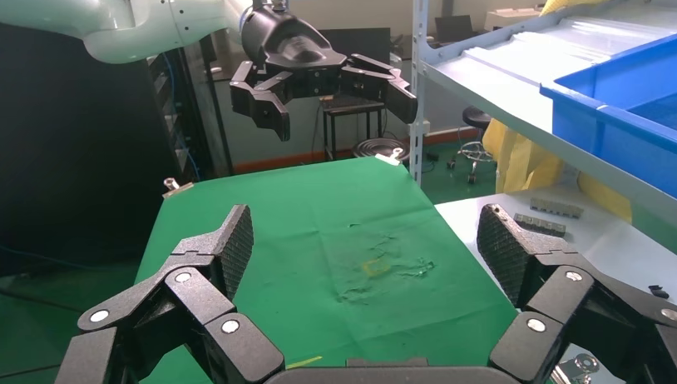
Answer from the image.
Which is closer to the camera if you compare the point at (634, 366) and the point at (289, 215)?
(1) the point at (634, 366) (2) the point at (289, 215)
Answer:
1
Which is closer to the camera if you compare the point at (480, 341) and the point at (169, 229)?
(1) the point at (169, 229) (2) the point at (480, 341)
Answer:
2
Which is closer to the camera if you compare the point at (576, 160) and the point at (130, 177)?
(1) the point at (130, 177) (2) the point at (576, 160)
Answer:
2
